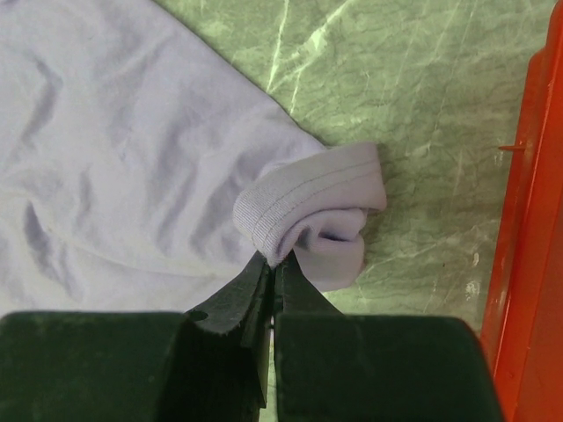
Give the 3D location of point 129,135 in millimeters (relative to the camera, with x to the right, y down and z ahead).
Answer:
(-128, -59, 278)

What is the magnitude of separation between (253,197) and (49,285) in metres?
0.291

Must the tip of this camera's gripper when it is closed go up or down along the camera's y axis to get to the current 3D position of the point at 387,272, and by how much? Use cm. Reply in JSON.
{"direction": "down", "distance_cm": 2.7}

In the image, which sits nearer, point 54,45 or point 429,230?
point 429,230

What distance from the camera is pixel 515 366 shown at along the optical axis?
0.550 feet

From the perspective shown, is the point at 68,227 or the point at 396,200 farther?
the point at 68,227

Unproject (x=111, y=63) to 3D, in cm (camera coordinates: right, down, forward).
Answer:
(-14.2, -11.7, 27.4)

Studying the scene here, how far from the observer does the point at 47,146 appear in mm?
301

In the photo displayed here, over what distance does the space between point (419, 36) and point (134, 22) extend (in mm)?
211

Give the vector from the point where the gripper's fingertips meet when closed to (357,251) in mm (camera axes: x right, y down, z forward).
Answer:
(41, 4, 31)

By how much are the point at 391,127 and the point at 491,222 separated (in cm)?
9.3

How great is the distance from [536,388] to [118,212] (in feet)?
1.099

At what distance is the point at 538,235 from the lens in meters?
0.155

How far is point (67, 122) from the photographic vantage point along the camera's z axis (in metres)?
0.292

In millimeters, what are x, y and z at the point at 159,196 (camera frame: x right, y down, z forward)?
(-99, -10, 266)

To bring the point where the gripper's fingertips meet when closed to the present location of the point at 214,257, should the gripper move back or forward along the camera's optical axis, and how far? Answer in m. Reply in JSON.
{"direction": "forward", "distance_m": 0.101}

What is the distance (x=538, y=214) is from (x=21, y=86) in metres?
0.389

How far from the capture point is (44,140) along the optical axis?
0.986 ft

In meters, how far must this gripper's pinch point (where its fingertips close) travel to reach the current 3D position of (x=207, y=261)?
0.118

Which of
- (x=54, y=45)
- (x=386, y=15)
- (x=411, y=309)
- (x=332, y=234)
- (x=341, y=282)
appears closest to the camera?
(x=332, y=234)

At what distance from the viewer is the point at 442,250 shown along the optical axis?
0.790 feet

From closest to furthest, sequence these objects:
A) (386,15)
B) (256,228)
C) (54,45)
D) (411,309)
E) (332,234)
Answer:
(256,228)
(332,234)
(386,15)
(411,309)
(54,45)

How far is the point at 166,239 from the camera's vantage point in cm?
26.2

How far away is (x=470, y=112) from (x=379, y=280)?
13.0cm

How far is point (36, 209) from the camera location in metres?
0.306

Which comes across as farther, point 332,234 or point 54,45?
point 54,45

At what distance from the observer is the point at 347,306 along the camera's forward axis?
263 millimetres
